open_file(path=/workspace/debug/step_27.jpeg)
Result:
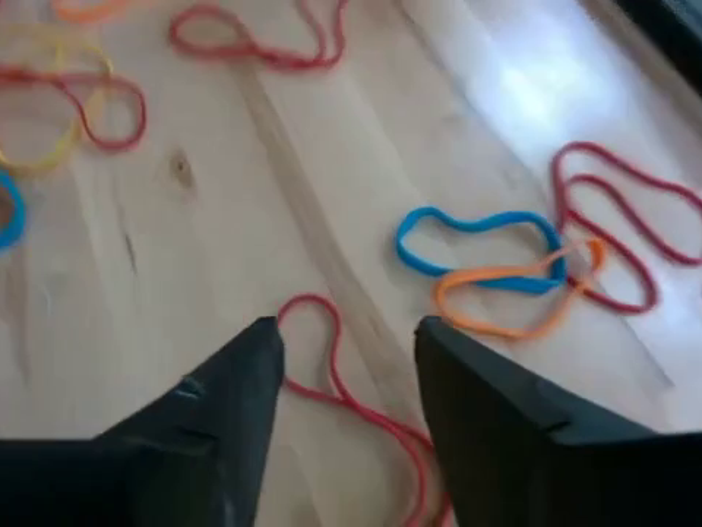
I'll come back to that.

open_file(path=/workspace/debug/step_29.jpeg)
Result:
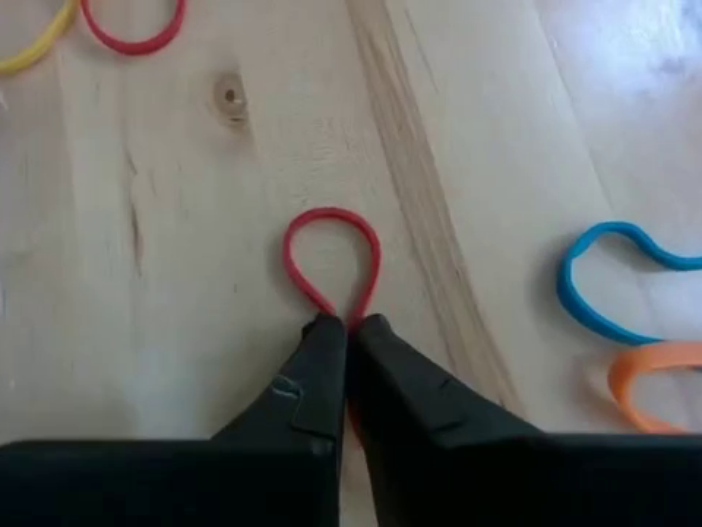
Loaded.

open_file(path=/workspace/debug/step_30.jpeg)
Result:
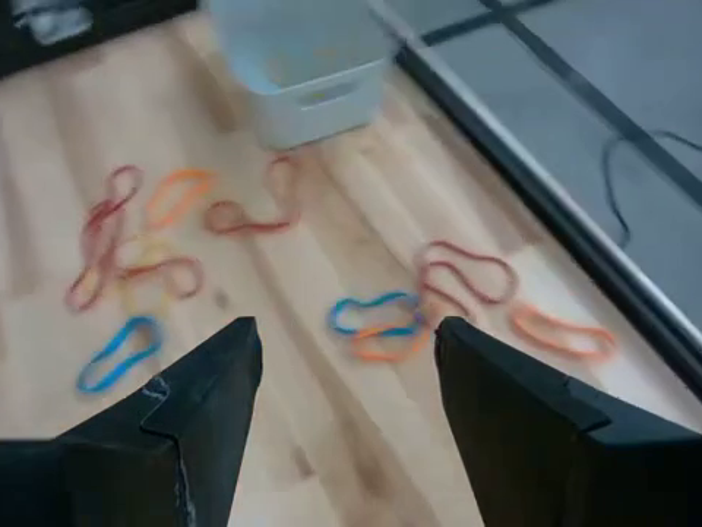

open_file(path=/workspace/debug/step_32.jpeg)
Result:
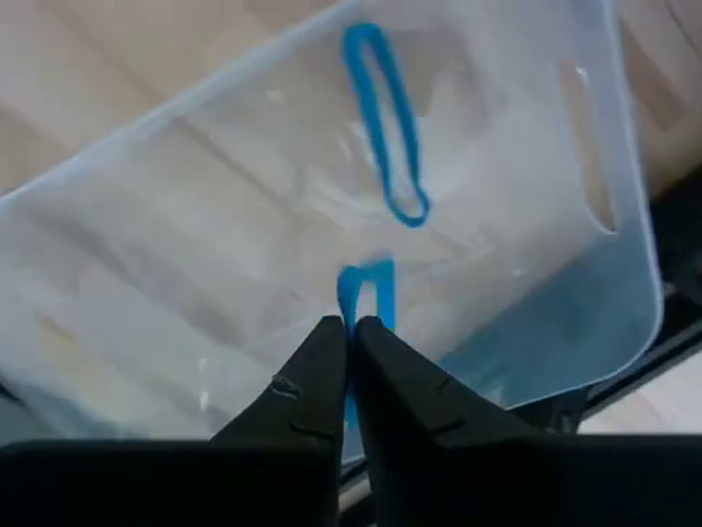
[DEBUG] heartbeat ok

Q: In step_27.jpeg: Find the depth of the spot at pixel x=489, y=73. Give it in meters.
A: 0.250 meters, roughly.
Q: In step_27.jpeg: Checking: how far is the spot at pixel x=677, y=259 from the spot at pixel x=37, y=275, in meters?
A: Best guess: 0.262 meters.
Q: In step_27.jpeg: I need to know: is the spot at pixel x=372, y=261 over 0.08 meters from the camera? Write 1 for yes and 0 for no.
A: 1
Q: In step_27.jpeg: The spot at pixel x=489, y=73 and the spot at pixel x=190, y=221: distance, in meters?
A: Approximately 0.171 meters.
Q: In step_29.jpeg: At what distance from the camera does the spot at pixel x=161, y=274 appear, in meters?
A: It's about 0.103 meters away.
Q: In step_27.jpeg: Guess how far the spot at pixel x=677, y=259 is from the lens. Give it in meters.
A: 0.222 meters, roughly.
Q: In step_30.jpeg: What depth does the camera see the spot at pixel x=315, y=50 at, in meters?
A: The camera is 0.524 meters from the spot at pixel x=315, y=50.
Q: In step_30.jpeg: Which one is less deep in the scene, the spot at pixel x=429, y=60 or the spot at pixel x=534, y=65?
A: The spot at pixel x=429, y=60 is nearer the lens.
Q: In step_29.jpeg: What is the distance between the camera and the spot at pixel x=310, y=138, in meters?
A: Roughly 0.114 meters.
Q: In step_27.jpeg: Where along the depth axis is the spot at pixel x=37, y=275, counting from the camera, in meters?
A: Estimated at 0.157 meters.
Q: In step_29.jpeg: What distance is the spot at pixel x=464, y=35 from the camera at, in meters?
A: About 0.124 meters from the camera.
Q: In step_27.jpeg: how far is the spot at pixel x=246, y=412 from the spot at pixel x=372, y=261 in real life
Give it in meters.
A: Best guess: 0.124 meters.
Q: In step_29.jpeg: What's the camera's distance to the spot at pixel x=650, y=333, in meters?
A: About 0.111 meters from the camera.
